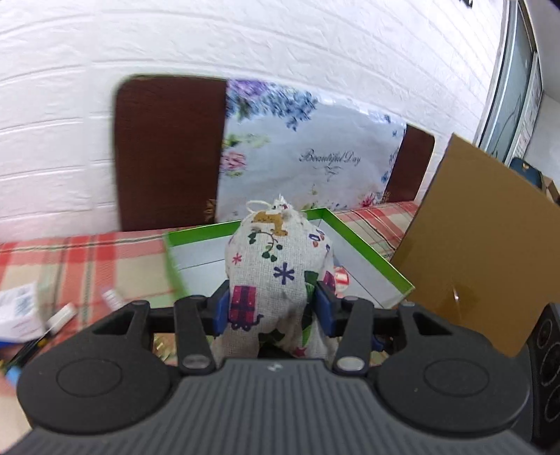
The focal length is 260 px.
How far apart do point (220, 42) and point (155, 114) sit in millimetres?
142

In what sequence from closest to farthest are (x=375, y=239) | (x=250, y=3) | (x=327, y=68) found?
(x=250, y=3) < (x=327, y=68) < (x=375, y=239)

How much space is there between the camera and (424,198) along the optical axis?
1.199 feet

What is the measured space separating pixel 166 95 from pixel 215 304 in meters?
0.322

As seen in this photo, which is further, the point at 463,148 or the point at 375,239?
the point at 375,239

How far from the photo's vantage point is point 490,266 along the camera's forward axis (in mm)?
249

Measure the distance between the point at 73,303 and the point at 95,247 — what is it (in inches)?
4.45

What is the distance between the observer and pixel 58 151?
0.276 metres

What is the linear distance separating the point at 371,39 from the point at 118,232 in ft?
1.997

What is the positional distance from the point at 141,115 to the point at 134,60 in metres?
0.084

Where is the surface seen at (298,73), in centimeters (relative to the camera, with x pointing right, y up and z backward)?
(4.4, 26.6, -39.9)

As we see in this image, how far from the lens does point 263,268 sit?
124 mm

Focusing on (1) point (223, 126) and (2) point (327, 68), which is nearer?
(1) point (223, 126)

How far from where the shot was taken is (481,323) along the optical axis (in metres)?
0.252

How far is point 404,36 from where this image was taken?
0.436 m

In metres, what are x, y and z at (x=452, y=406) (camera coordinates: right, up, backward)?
(0.041, -0.041, -0.038)

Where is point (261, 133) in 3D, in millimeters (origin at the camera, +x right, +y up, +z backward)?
(-19, 152, -407)

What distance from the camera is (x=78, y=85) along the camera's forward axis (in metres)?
0.243

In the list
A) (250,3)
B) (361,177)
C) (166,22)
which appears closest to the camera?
(166,22)

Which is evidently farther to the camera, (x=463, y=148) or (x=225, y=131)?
(x=225, y=131)

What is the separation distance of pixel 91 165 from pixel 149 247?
0.158 metres

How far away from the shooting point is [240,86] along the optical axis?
351 millimetres

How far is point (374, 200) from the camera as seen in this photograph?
67.6 centimetres
